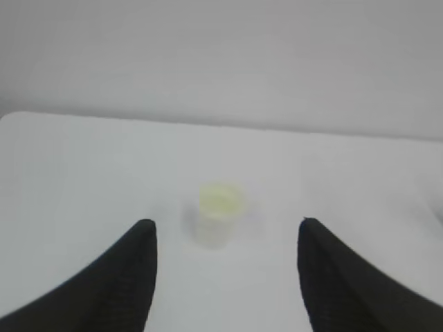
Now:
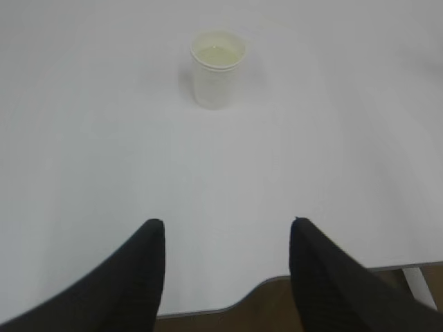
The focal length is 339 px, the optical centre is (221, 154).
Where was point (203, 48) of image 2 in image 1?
[208, 195]
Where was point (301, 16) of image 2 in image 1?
[294, 163]
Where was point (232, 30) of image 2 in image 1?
[233, 172]
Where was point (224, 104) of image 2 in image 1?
[223, 245]
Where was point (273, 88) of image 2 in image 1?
[268, 230]
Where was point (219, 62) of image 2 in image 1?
[221, 209]
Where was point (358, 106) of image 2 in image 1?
hidden
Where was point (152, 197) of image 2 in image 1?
out of view
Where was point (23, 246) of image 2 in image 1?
out of view
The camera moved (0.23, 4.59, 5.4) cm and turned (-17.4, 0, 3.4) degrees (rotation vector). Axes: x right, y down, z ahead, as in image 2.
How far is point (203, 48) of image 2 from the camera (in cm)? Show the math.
In image 1: (208, 195)
Lens distortion: small
Corrected for the turn = (208, 195) rotated by (17.4, 0, -3.4) degrees = (207, 92)
Parallax in y = 92 − 48 = 44 px
Pixels from centre = 92 − 154 = -62 px
Depth = (focal length × move down − pixels from centre × move ahead) ÷ parallax = (339 × 4.59 − (-62) × 5.4) ÷ 44 = (1556.01 − (-334.8)) ÷ 44 = 1890.81 ÷ 44 = 43.0 cm
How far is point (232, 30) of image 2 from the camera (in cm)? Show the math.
In image 1: (233, 172)
Lens distortion: small
Corrected for the turn = (233, 172) rotated by (17.4, 0, -3.4) degrees = (231, 66)
Parallax in y = 66 − 30 = 36 px
Pixels from centre = 66 − 154 = -88 px
Depth = (focal length × move down − pixels from centre × move ahead) ÷ parallax = (339 × 4.59 − (-88) × 5.4) ÷ 36 = (1556.01 − (-475.2)) ÷ 36 = 2031.21 ÷ 36 = 56.4 cm
